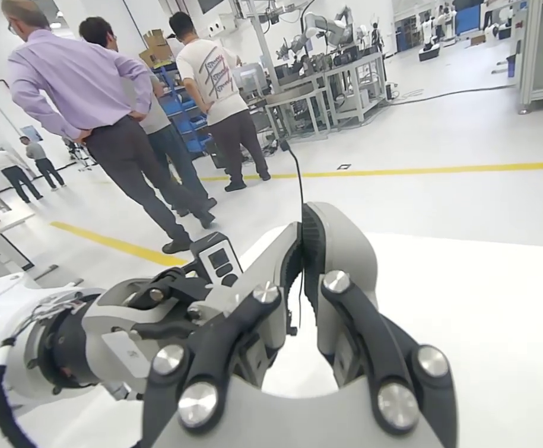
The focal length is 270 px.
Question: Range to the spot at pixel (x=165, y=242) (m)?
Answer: 2.69 meters.

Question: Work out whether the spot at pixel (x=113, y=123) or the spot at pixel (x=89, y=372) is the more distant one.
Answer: The spot at pixel (x=113, y=123).

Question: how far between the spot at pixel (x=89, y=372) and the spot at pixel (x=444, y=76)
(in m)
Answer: 5.81 meters.

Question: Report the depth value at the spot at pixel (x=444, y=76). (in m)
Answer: 4.23 meters.

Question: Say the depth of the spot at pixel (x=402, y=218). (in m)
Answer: 1.65 meters.

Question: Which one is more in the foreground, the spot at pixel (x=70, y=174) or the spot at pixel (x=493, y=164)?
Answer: The spot at pixel (x=493, y=164).

